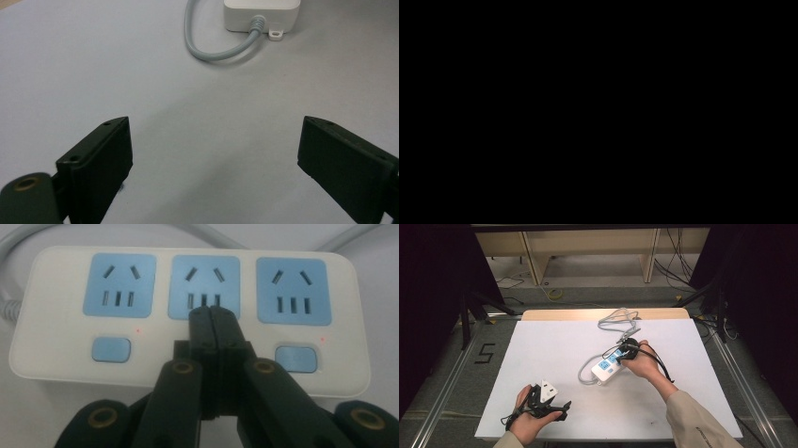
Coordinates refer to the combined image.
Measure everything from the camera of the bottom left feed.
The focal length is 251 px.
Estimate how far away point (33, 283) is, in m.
0.129
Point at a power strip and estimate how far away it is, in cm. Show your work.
Location: (59, 345)
Opposite edges: (22, 308), (363, 327)
Apparent size = sqrt((363 - 22)**2 + (327 - 308)**2) = 342 px
True size ~ 16.4 cm
Distance from the camera = focal length * true size / apparent size = 251 * 16.4 / 342 = 12.0 cm
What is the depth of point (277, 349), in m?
0.112
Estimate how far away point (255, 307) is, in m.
0.118
